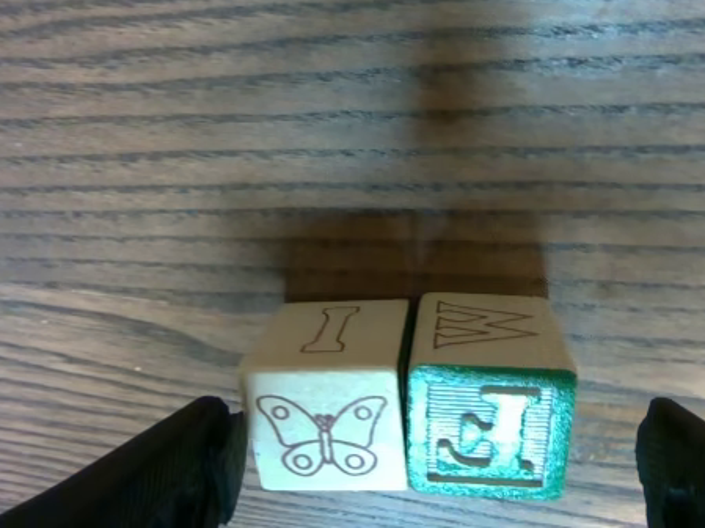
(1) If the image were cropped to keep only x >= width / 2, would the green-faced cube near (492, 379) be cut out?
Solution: no
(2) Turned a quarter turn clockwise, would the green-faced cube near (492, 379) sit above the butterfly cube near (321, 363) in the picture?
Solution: no
